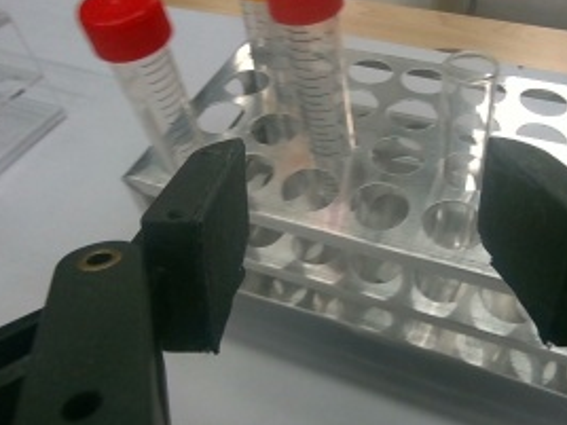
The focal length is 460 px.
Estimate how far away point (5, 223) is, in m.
0.240
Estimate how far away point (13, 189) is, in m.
0.256
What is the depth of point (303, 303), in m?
0.180
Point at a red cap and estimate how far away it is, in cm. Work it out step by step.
Position in the image: (121, 13)
Edges: (89, 39), (161, 4)
Size in the image = √((161 - 89)² + (39 - 4)²) = 80 px
Real size ≈ 2.0 cm
Distance from the camera = focal length × real size / size in the image = 460 × 2.0 / 80 = 11.5 cm
